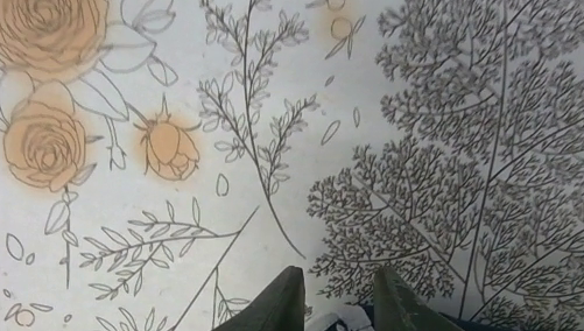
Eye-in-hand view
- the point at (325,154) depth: 0.165 m
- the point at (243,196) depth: 0.166 m
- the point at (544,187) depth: 0.161 m
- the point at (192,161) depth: 0.167 m
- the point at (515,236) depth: 0.161 m
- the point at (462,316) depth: 0.162 m
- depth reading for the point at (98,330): 0.168 m
